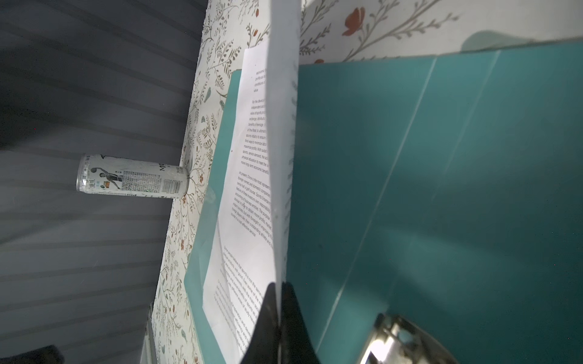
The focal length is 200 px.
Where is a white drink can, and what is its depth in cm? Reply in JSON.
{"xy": [132, 176], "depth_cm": 32.0}
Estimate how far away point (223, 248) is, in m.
0.231
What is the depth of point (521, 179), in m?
0.068
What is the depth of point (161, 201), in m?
0.486
